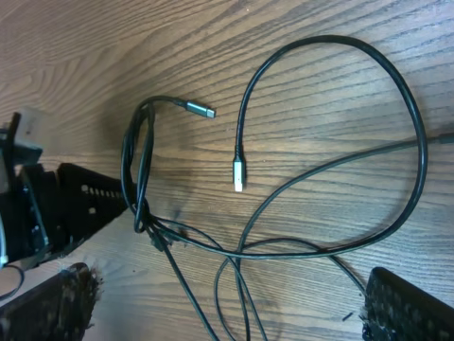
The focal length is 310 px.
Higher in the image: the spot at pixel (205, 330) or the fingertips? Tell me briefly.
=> The fingertips are higher in the image.
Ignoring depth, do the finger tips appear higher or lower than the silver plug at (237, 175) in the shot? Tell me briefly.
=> The finger tips are lower in the shot.
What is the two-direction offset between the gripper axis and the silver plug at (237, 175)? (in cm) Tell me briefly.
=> Move 0.1 cm right and 5.5 cm down.
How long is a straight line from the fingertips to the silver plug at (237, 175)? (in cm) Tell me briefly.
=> Estimated at 19.8 cm.
